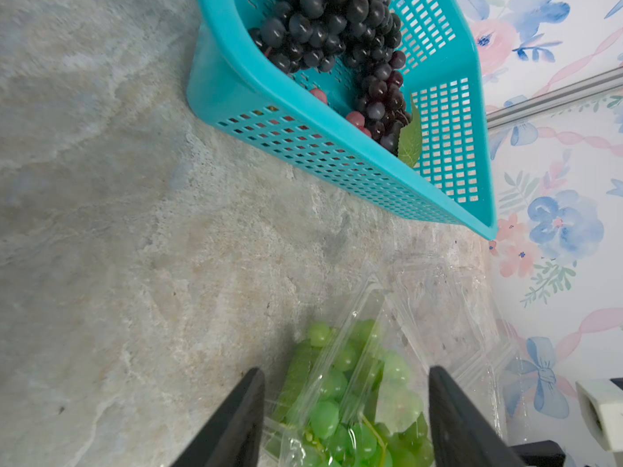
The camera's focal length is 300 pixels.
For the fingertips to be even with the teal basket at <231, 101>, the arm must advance 10 cm.
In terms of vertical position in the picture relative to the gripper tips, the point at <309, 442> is further down.
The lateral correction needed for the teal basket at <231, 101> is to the left.
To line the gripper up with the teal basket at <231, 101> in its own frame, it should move 6 cm left and 6 cm up.
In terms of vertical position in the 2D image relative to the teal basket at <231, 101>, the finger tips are further down.
